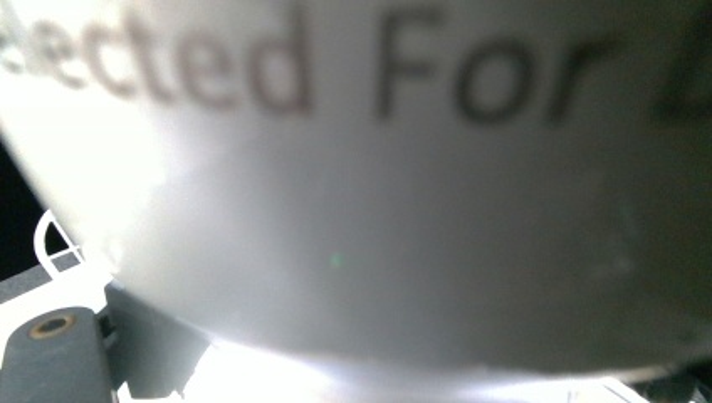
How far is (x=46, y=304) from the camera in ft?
1.57

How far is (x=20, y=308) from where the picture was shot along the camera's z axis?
475 mm
